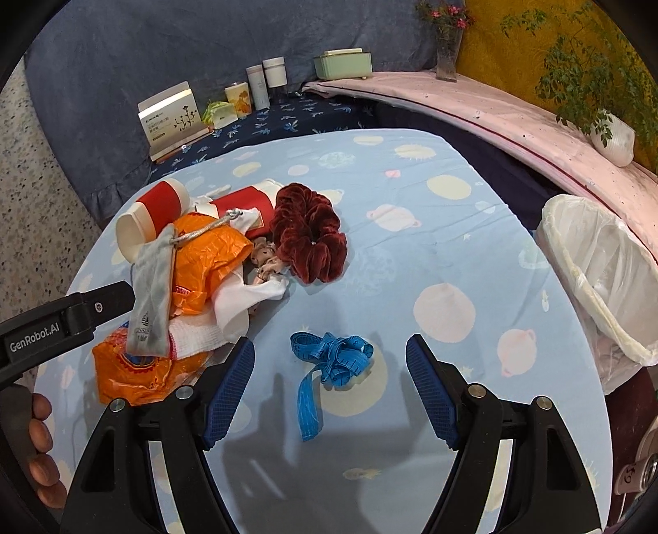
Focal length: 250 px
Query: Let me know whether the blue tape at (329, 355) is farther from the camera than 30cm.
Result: No.
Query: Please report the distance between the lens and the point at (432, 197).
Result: 25.3cm.
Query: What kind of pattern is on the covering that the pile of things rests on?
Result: It is light blue with pale dots and ringed-planet shapes.
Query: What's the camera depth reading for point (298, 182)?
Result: 30.4cm.
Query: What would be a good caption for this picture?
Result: A two-jawed gripper reaches toward a bundle of blue ribbon beside a pile of assorted items.
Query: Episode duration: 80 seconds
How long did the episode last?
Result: 80 seconds
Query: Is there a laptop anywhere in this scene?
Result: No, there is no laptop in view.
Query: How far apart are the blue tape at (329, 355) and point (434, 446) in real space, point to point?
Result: 8.4cm.
